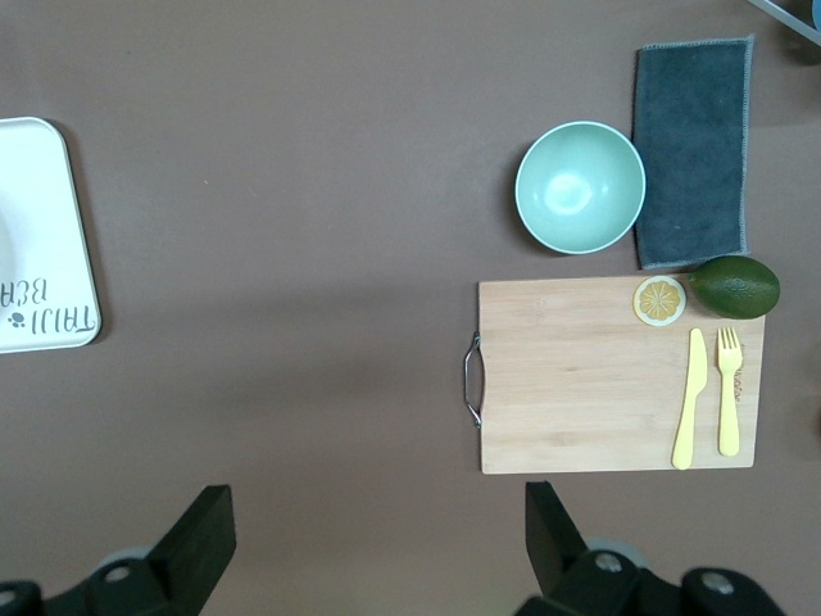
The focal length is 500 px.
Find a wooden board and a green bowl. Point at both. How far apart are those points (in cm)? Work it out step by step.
Wooden board: pixel (585, 381), depth ≈ 58.5 cm
Green bowl: pixel (580, 180), depth ≈ 54.5 cm
Difference in the image plane ≈ 22.8 cm
Depth difference = 58.5 - 54.5 = 4.0 cm
Total distance = sqrt(difference in the image plane^2 + depth difference^2) = sqrt(22.8^2 + 4.0^2) = 23.1 cm
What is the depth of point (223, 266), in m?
0.580
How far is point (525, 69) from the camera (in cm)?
53.5
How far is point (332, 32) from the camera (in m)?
0.534
